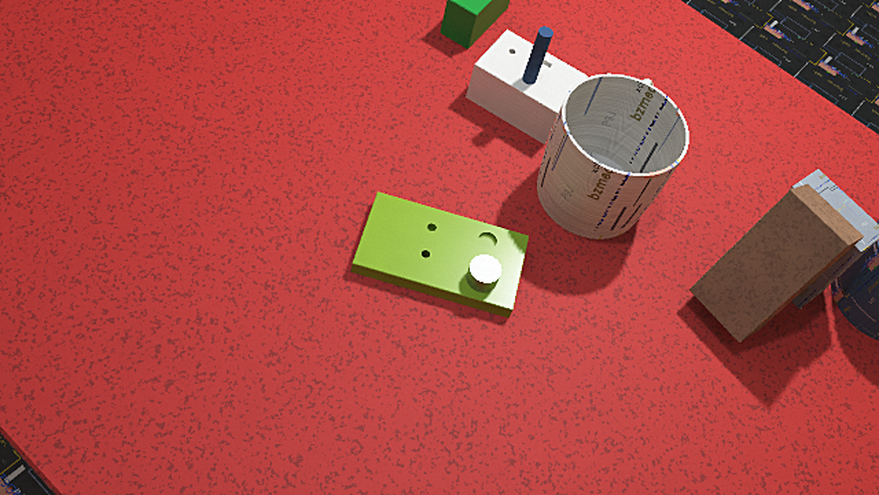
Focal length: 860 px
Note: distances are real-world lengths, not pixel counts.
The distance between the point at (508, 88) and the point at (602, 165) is 135 mm.
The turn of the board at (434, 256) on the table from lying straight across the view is 14 deg.
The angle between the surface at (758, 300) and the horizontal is 63 deg.
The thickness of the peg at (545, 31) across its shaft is 12 mm.
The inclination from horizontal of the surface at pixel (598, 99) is 89 deg.
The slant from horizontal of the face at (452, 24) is 90 deg.
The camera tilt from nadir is 33 deg.
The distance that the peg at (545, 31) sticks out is 53 mm.
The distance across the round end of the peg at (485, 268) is 23 mm.
